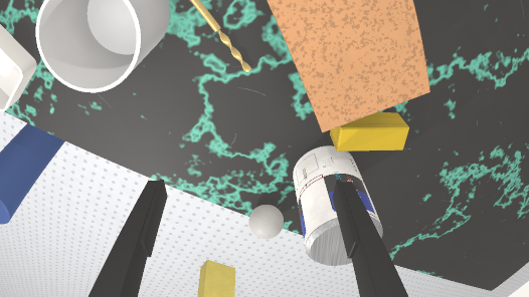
1. How far does the box at <353, 37> sit to either side of the jaws?
3 inches to the right
2. Is the target, pixel <188, 106>, left or right of where the fingers are?
left
3. Is the drill bit left or right of the robot hand?
left
4. Please say distance from gripper finger tip until the mug.
roughly 8 inches
5. From the wrist camera, does the can show up left or right of the gripper?
right
6. how much left or right till im lined up with the block at <371, 133>
5 inches to the right
7. Determine if the end effector, advanced 10 inches along its pointing direction, would still be short of the block at <371, 133>. Answer yes or no.
no
8. Estimate the distance between the fingertips and pixel <464, 115>.
roughly 12 inches
